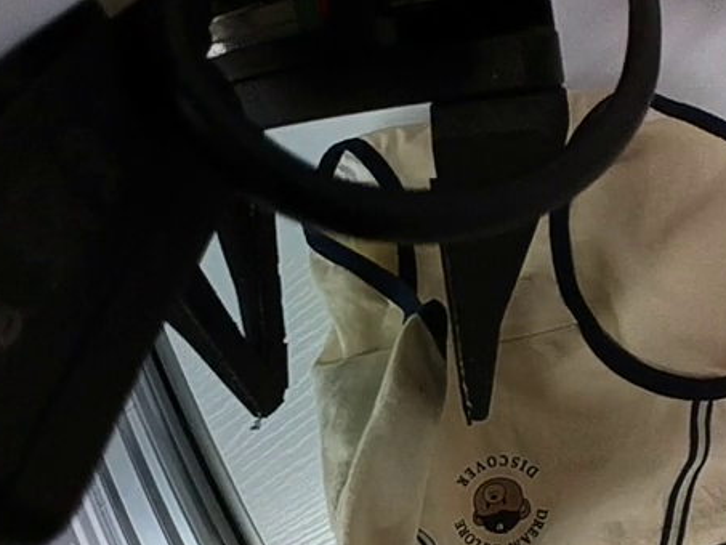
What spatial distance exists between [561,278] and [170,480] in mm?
208

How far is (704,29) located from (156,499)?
1.145 ft

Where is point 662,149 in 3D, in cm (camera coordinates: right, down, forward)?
(12.3, -5.2, 20.1)

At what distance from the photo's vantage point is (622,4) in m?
0.218

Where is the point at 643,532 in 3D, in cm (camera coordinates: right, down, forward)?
(10.8, 9.8, 17.6)

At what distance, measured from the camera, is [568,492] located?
19.0cm

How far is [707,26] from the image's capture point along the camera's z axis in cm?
20.0

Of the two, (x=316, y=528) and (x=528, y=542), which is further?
(x=316, y=528)

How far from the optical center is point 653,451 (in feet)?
0.594

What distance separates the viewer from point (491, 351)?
11.3 centimetres

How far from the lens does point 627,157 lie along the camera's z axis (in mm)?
207

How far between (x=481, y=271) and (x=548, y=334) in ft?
0.386

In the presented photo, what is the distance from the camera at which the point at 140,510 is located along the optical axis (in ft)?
0.833

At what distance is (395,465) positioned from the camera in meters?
0.107

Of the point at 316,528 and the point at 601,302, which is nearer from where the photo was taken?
the point at 601,302

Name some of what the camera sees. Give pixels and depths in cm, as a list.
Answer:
- cream underwear [683,290]: 18.9 cm

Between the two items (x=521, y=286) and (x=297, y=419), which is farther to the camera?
(x=297, y=419)

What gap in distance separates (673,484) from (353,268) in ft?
0.495
